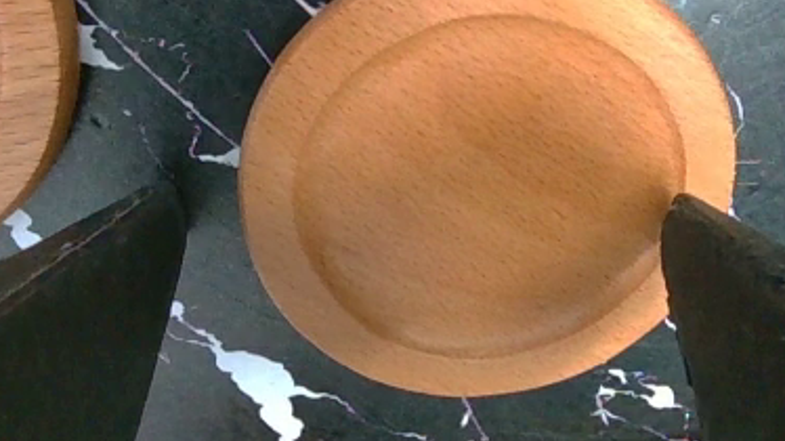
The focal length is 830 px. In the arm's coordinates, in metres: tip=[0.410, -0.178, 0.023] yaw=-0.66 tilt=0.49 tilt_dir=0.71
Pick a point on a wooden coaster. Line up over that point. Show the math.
Wooden coaster: at (473, 143)
Where the gripper would land: (417, 206)
Error right in the picture ≈ 0.009 m
Error up in the picture ≈ 0.015 m
Picture right, in the arm's axes = (cos(yaw), sin(yaw)) = (cos(-0.66), sin(-0.66)) = (0.790, -0.613)
Picture up, in the arm's axes = (-sin(yaw), cos(yaw)) = (0.613, 0.790)
Move = error right × picture right + error up × picture up = 0.009 × (0.790, -0.613) + 0.015 × (0.613, 0.790) = (0.016, 0.006) m
Target = tip + move = (0.410, -0.178) + (0.016, 0.006) = (0.426, -0.172) m
Length of the move = √(0.016² + 0.006²) = 0.017 m
Already lined up (within 0.02 m)? 0.017 < 0.02, so yes
